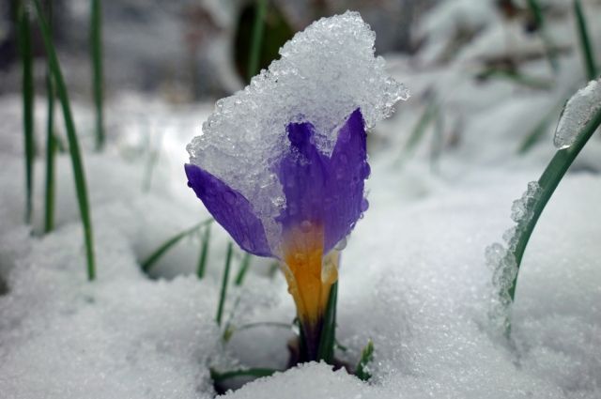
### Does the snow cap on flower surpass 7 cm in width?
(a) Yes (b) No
b

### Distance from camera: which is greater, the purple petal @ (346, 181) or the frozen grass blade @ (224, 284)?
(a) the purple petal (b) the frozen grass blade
b

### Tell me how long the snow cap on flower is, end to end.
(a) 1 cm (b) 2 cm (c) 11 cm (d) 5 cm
d

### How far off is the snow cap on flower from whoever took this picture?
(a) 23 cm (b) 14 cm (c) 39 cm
b

